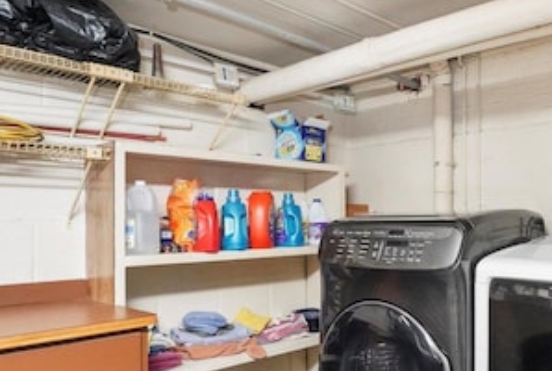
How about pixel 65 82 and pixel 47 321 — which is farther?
pixel 65 82

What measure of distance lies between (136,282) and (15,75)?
100cm

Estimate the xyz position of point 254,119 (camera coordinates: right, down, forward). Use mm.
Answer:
(-87, -368, 2961)

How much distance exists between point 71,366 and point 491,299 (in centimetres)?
133

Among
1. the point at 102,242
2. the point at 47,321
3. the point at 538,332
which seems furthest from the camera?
the point at 102,242

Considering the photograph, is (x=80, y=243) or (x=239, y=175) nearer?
(x=80, y=243)

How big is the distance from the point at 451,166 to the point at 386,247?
1.02 m

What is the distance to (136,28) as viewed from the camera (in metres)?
2.58

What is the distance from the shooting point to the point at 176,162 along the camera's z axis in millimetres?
2618

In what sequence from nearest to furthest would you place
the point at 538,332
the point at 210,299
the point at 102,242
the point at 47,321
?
the point at 538,332 < the point at 47,321 < the point at 102,242 < the point at 210,299

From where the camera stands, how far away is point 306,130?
2.82 metres

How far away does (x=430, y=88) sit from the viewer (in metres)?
2.75

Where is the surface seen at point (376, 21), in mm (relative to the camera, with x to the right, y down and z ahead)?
(507, -789, 2397)

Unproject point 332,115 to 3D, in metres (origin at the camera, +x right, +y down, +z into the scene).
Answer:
(0.41, -0.46, 3.36)

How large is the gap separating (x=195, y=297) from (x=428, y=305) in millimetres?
1401

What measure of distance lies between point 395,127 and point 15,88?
1.88 metres

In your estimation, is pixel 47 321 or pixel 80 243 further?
pixel 80 243

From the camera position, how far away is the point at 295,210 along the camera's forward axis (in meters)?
2.69

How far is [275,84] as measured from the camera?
253 cm

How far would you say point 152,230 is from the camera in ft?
7.53

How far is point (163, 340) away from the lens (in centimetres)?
229

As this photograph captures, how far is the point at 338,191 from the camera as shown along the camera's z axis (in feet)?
9.33

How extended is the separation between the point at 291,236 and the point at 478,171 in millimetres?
1066
